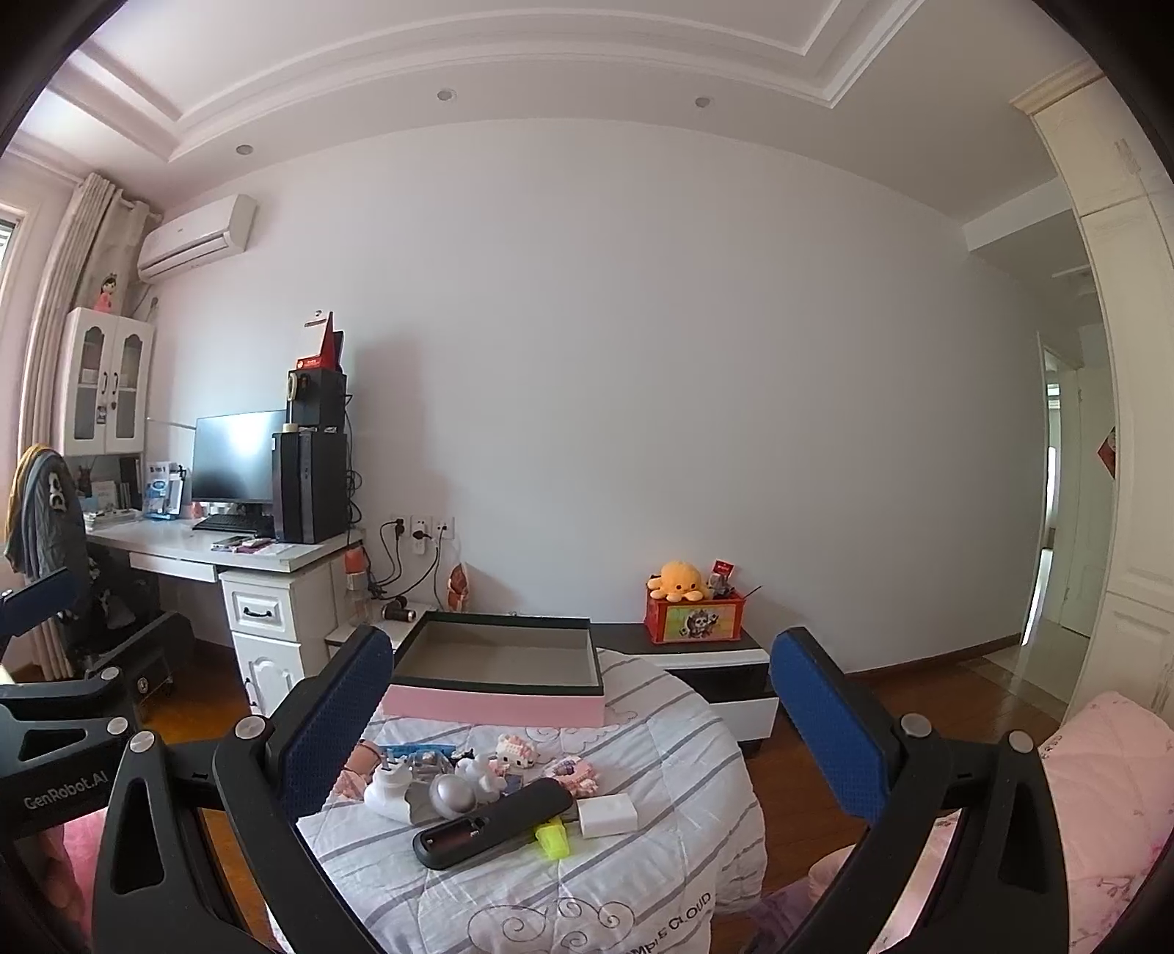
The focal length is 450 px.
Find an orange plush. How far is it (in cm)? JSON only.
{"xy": [679, 581], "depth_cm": 148.6}
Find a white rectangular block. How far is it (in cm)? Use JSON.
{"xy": [605, 816], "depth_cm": 32.6}
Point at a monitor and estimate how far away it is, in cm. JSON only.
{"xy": [234, 445], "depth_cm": 141.2}
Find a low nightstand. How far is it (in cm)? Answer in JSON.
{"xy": [727, 674], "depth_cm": 135.9}
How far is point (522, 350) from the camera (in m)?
1.59
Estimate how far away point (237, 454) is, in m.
1.42
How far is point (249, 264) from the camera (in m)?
1.50
